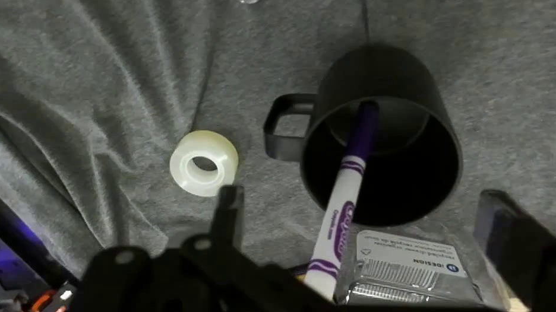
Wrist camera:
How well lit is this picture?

Rather dim

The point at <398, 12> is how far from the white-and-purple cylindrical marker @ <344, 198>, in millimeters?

136 mm

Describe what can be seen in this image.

A purple and white marker leans into a dark mug lying on grey fabric, with a pale roll of tape and a clear plastic package nearby and black gripper parts at the edges.

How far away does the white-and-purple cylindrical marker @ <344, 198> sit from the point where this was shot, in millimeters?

243 mm

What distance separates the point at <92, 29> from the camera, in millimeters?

326 mm

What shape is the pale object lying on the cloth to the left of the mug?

A ring with a central hole

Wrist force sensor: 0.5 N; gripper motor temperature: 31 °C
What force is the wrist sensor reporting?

The wrist force sensor reads 0.5 N.

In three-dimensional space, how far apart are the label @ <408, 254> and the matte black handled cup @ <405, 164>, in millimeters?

97 mm

